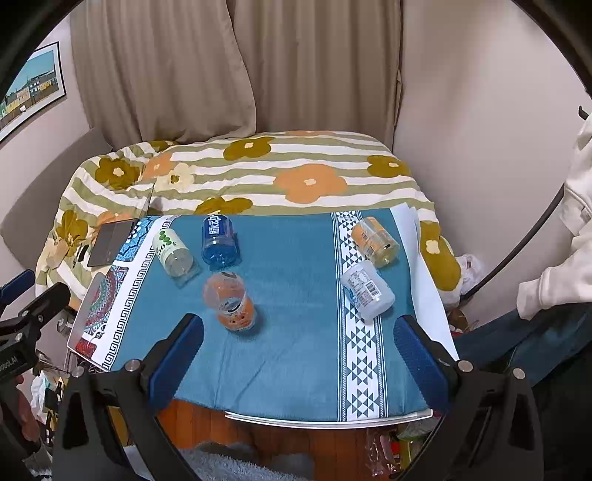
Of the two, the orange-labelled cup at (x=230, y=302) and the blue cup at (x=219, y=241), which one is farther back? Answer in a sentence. In terms of distance to the camera, between the orange-labelled cup at (x=230, y=302) and the blue cup at (x=219, y=241) the larger belongs to the blue cup.
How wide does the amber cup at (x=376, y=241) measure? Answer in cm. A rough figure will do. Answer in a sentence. The span of the amber cup at (x=376, y=241) from edge to edge is 6 centimeters.
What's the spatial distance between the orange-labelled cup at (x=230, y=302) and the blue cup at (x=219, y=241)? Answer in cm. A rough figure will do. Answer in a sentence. As the crow flies, the orange-labelled cup at (x=230, y=302) to the blue cup at (x=219, y=241) is 13 centimeters.
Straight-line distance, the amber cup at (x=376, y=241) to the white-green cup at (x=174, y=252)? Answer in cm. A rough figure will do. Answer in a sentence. A string stretched from the amber cup at (x=376, y=241) to the white-green cup at (x=174, y=252) would measure 35 centimeters.
